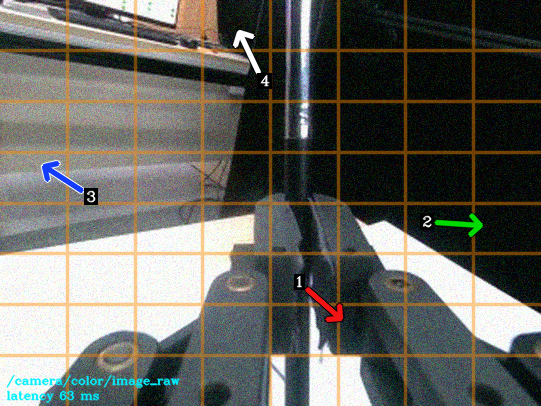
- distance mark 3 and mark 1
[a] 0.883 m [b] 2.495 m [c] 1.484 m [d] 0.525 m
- [c] 1.484 m
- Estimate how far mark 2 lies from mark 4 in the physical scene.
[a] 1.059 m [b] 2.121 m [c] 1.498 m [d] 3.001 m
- [c] 1.498 m
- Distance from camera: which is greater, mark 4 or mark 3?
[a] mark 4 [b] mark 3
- [a] mark 4
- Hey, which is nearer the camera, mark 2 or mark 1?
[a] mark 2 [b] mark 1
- [b] mark 1
